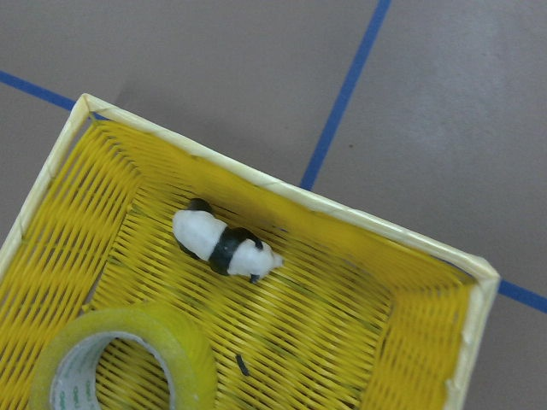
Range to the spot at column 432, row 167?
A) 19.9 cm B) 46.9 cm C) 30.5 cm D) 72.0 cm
C) 30.5 cm
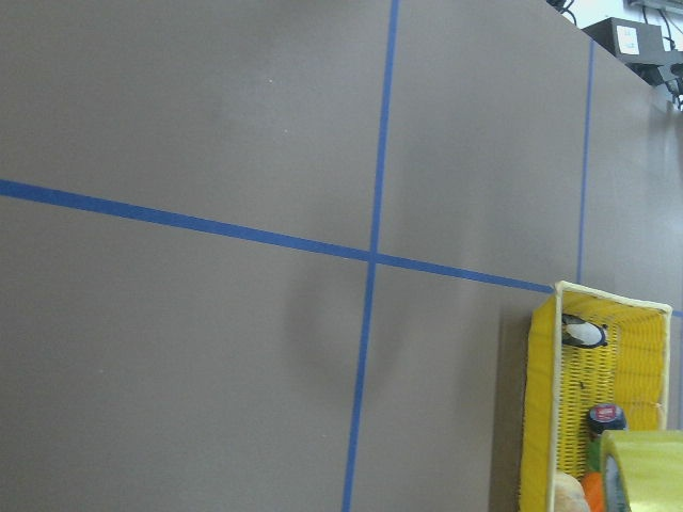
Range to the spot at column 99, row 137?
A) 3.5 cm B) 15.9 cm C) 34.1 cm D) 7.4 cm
C) 34.1 cm
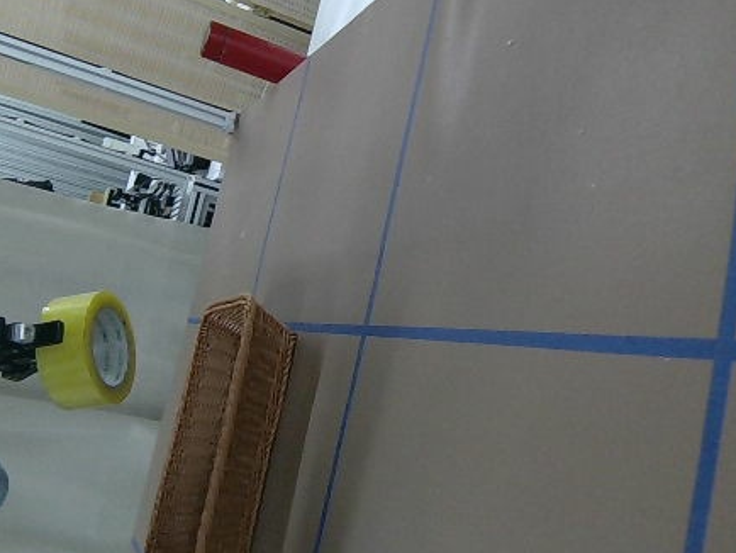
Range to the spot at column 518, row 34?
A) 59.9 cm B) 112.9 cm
A) 59.9 cm
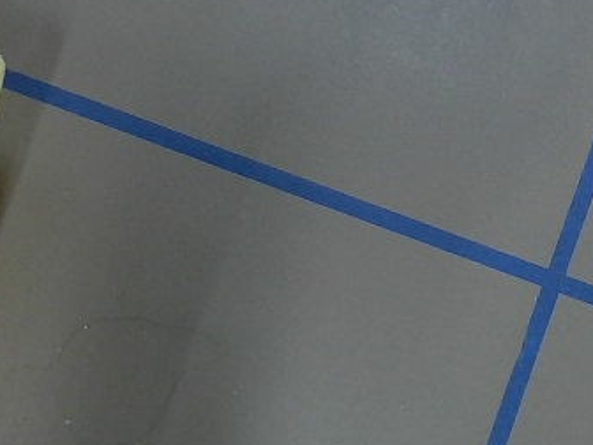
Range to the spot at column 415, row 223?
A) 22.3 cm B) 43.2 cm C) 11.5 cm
B) 43.2 cm
